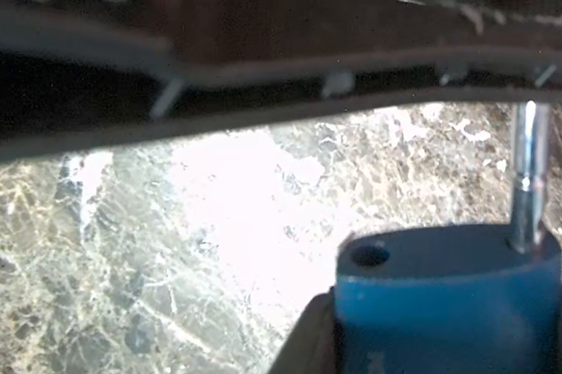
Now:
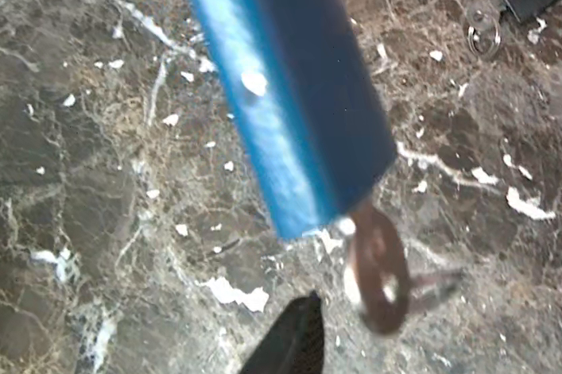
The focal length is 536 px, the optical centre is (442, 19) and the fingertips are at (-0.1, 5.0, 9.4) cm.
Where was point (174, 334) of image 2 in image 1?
[193, 184]
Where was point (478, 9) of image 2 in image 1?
out of view
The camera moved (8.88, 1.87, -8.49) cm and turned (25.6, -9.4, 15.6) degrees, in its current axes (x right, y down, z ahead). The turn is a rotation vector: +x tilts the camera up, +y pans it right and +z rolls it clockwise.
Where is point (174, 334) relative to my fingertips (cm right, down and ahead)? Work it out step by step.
In image 1: (193, 184)
Lens distortion: small
Corrected for the turn = (193, 184) rotated by (-25.6, 9.4, -15.6) degrees = (336, 561)
Parallax in y = 561 - 334 = 227 px
Pixels from centre = 561 - 19 = 542 px
Depth = (focal length × move down - pixels from centre × move ahead) / parallax = (536 × 1.87 - 542 × (-8.49)) / 227 = (1002.32 - (-4601.58)) / 227 = 5603.9 / 227 = 24.7 cm
Right of the camera ≈ -12.4 cm
Down from the camera ≈ 13.6 cm
From the fingertips = (right, down, depth) - fingertips = (-12.4, 13.6, 24.7) - (-0.1, 5.0, 9.4) = (-12.3, 8.6, 15.3) cm
Is that point where the fingertips would close? no
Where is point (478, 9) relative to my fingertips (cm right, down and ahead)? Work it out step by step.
In image 1: out of view, so can't triangulate
Depth ≈ 26.4 cm
Right of the camera = (x - centre x) × depth / focal length = (478 - 442) × 26.4 / 536 = 1.8 cm
Down from the camera = (y - centre y) × depth / focal length = (9 - 19) × 26.4 / 536 = -0.5 cm
From the fingertips = (right, down, depth) - fingertips = (1.8, -0.5, 26.4) - (-0.1, 5.0, 9.4) = (1.9, -5.5, 17.0) cm
Is that point where the fingertips would close? no
